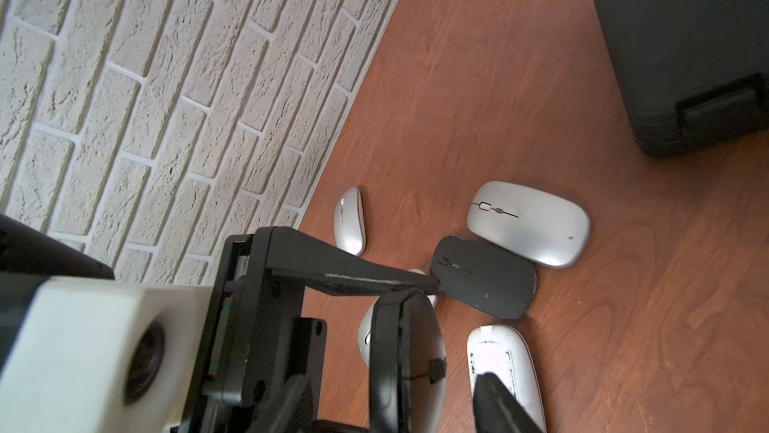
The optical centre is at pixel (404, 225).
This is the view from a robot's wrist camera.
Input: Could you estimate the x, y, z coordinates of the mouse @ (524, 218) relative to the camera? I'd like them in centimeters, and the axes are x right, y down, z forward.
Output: (11.9, -0.1, 27.5)
